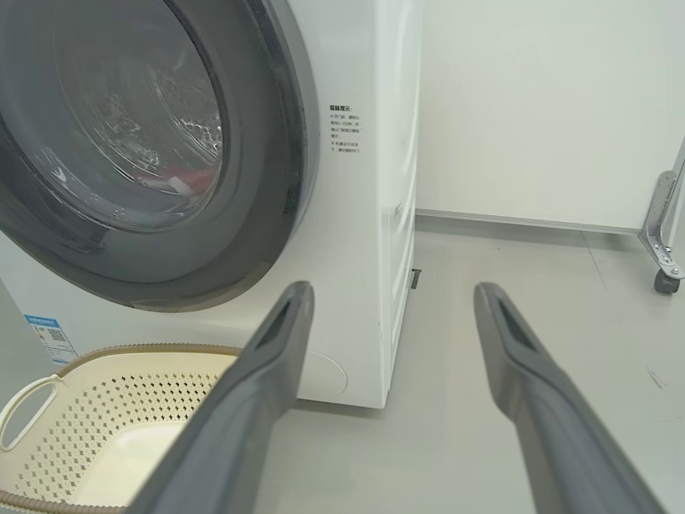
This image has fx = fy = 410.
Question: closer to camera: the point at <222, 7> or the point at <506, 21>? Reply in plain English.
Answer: From the camera's viewpoint, the closer of the point at <222, 7> and the point at <506, 21> is the point at <222, 7>.

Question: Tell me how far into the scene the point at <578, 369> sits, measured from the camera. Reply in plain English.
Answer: The range from the camera to the point at <578, 369> is 0.690 m.

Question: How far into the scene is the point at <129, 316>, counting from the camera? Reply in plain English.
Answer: From the lens, the point at <129, 316> is about 0.610 m away.

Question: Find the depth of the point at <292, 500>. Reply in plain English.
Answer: From the lens, the point at <292, 500> is about 0.526 m away.

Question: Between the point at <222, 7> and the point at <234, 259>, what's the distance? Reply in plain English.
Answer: The distance separating the point at <222, 7> and the point at <234, 259> is roughly 0.229 m.

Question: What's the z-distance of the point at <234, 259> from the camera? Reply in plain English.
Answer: The point at <234, 259> appears at a camera distance of 0.458 m.

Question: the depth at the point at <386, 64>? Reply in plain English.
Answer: The point at <386, 64> sits 0.384 m from the camera.

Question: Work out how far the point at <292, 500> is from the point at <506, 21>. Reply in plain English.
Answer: The distance of the point at <292, 500> from the point at <506, 21> is about 0.908 m.

